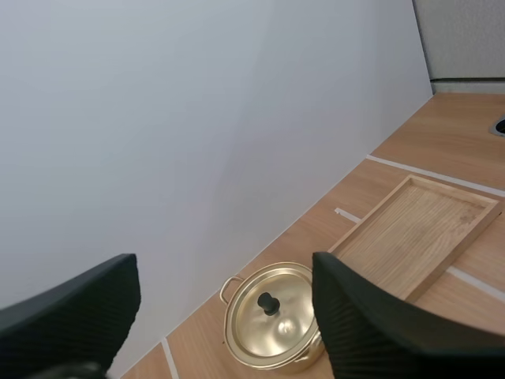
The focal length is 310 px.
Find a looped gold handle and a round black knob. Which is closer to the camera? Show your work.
Looped gold handle: at (233, 278), depth ~ 65.0 cm
Round black knob: at (269, 303), depth ~ 44.6 cm
Depths: 44.6 < 65.0
Closer: round black knob
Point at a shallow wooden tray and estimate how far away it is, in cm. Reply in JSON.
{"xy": [413, 236], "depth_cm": 50.8}
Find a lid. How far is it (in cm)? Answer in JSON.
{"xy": [271, 325], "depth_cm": 44.2}
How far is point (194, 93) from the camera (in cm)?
50.6
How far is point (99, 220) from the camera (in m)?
0.498
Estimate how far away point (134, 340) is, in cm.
59.8
